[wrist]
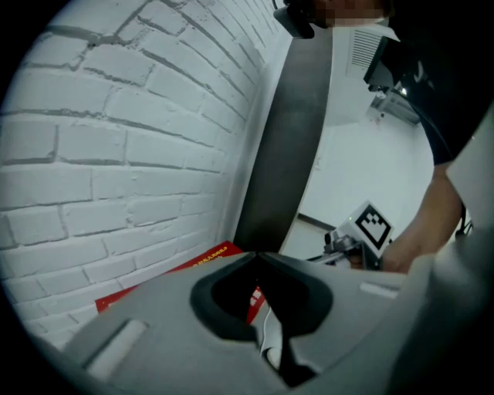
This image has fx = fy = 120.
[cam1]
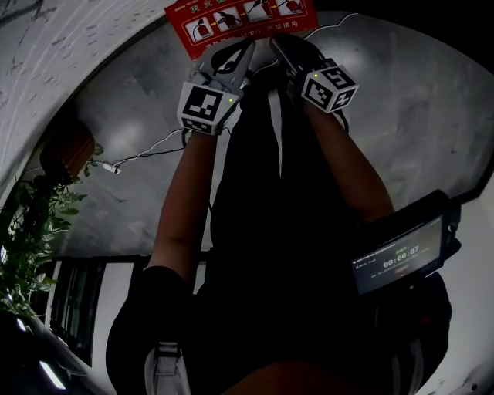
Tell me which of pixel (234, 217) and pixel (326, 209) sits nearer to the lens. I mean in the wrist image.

Pixel (234, 217)

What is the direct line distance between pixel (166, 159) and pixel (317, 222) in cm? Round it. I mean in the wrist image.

316 cm

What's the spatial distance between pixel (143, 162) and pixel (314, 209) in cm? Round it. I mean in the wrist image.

313 cm

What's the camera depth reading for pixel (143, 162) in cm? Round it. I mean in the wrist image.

16 cm

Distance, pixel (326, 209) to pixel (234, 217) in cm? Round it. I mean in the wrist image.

283 cm

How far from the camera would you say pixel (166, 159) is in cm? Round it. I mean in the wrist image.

19 cm

